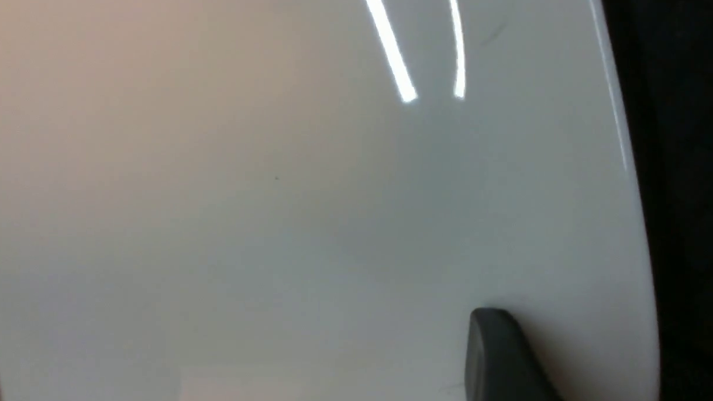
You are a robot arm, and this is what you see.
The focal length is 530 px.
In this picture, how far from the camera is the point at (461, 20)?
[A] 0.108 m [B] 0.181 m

A

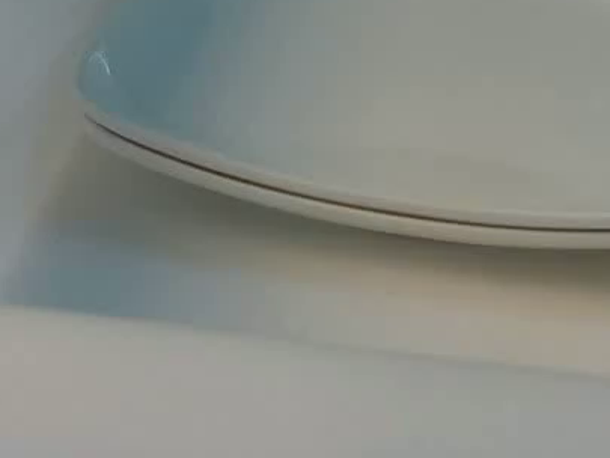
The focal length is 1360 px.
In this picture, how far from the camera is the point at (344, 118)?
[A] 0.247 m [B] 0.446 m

B

